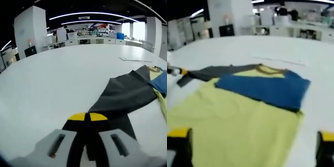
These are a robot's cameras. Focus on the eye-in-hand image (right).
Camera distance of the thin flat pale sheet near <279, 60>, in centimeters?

51.6

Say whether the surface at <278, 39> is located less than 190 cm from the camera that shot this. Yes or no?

Yes.

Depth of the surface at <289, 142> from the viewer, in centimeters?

18.2

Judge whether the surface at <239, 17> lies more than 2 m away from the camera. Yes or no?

Yes.

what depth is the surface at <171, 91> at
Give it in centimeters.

39.7

